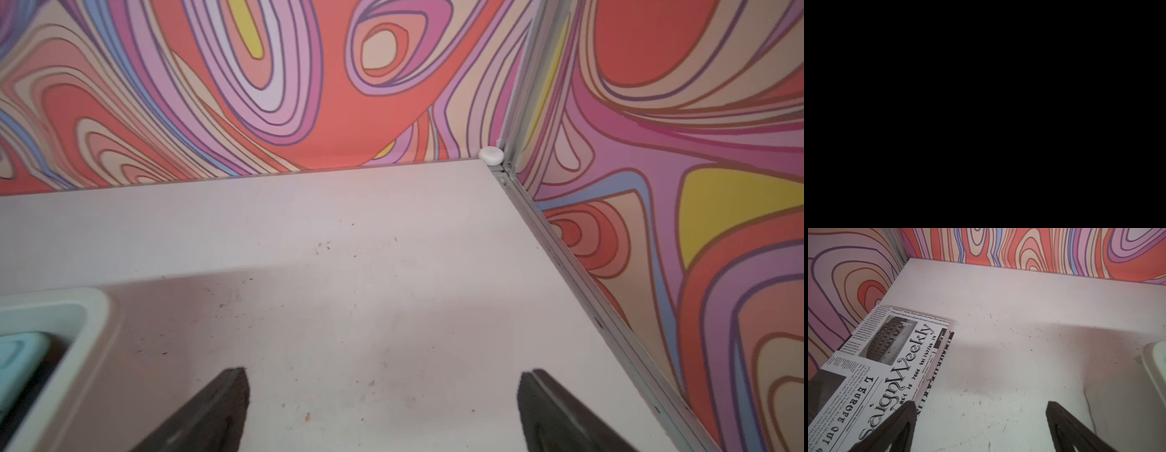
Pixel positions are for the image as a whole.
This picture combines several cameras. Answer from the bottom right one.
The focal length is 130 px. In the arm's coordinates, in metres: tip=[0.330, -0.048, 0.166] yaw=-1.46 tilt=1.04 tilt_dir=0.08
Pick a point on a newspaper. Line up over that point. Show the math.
Newspaper: at (885, 363)
Spot straight below the gripper: (983, 417)
Offset right in the picture ≈ -0.175 m
Offset up in the picture ≈ 0.076 m
Picture right, in the arm's axes = (cos(yaw), sin(yaw)) = (cos(-1.46), sin(-1.46)) = (0.111, -0.994)
Picture up, in the arm's axes = (-sin(yaw), cos(yaw)) = (0.994, 0.111)
Move = offset right * picture right + offset up * picture up = -0.175 * (0.111, -0.994) + 0.076 * (0.994, 0.111) = (0.056, 0.182) m
Goal = tip + move = (0.330, -0.048) + (0.056, 0.182) = (0.386, 0.134) m
Distance to move = sqrt(0.056^2 + 0.182^2) = 0.190 m
Lined up before the move (within 0.02 m)? 0.190 >= 0.02, so no
